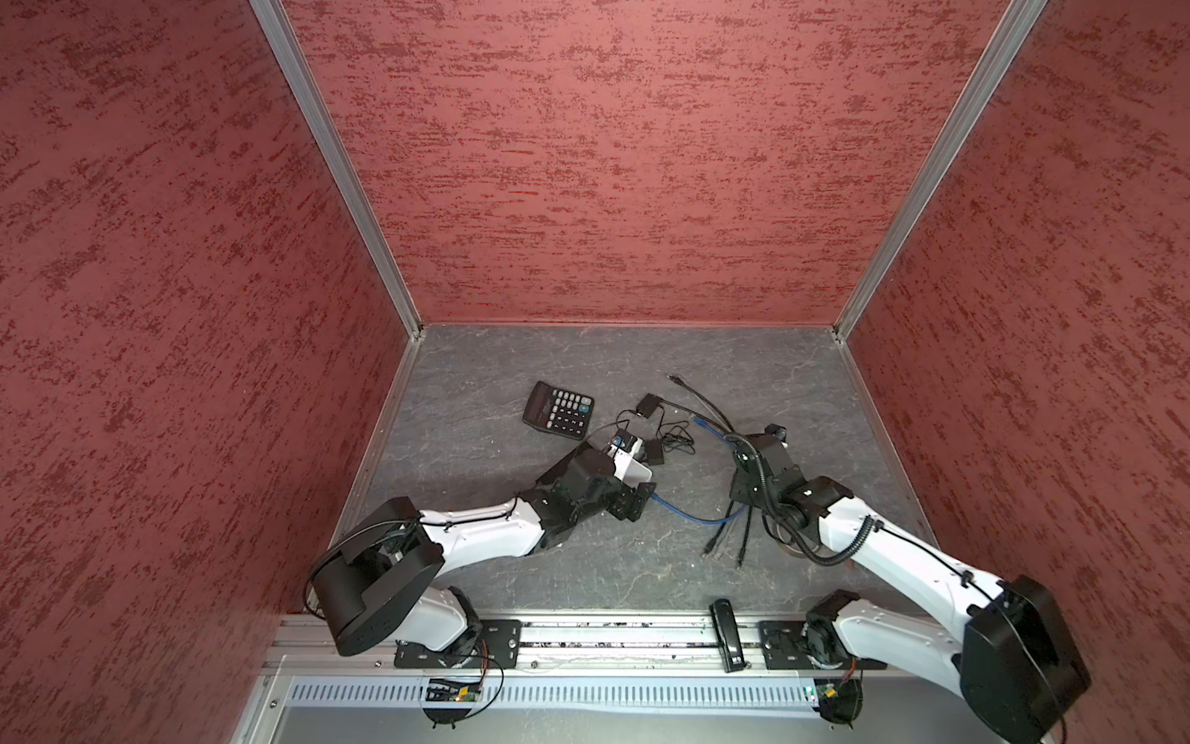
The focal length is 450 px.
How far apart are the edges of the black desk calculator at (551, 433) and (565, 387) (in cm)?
11.7
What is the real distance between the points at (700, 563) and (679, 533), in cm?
6.5
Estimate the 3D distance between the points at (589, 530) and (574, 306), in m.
0.601
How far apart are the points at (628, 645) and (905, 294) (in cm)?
95.4
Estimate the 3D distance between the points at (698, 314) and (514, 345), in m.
0.511
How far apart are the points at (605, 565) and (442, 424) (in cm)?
48.9
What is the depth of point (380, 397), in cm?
111.2
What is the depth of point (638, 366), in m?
1.157
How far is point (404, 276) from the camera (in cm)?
115.3
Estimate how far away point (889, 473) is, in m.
0.979
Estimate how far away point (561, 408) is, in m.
1.040
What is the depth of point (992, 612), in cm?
42.1
